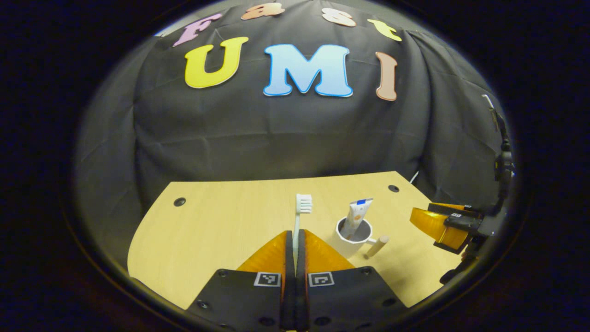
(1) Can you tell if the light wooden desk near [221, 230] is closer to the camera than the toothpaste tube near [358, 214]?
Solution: No
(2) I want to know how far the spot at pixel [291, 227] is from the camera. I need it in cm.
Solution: I'd estimate 40.0 cm.
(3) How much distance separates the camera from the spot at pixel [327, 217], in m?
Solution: About 0.436 m.
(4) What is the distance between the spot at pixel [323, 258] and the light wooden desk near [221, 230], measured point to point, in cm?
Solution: roughly 38.3 cm
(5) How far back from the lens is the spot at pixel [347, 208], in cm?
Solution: Estimated at 47.4 cm.
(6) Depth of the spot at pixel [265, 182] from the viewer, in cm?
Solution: 61.6 cm, roughly.
